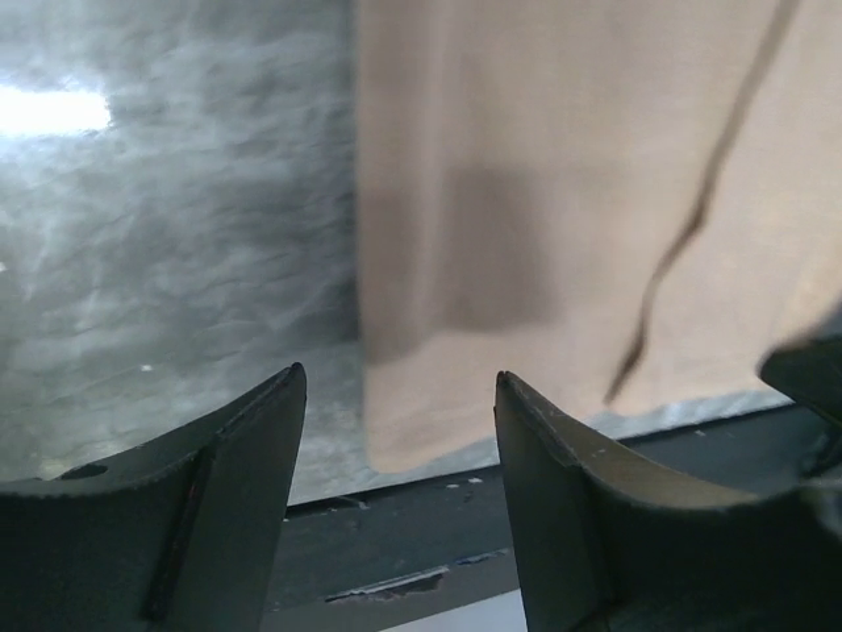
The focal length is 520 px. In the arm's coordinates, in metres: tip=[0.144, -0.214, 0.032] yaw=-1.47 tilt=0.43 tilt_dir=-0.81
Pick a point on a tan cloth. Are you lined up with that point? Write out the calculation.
Tan cloth: at (547, 138)
Spot straight below the gripper: (376, 333)
Gap right in the picture ≈ 0.049 m
Gap up in the picture ≈ 0.060 m
Picture right, in the arm's axes = (cos(yaw), sin(yaw)) = (cos(-1.47), sin(-1.47)) = (0.101, -0.995)
Picture up, in the arm's axes = (-sin(yaw), cos(yaw)) = (0.995, 0.101)
Move = gap right * picture right + gap up * picture up = 0.049 * (0.101, -0.995) + 0.060 * (0.995, 0.101) = (0.065, -0.043) m
Goal = tip + move = (0.144, -0.214) + (0.065, -0.043) = (0.209, -0.257) m
Distance to move = sqrt(0.065^2 + (-0.043)^2) = 0.078 m
Lined up (within 0.02 m)? 0.078 >= 0.02, so no
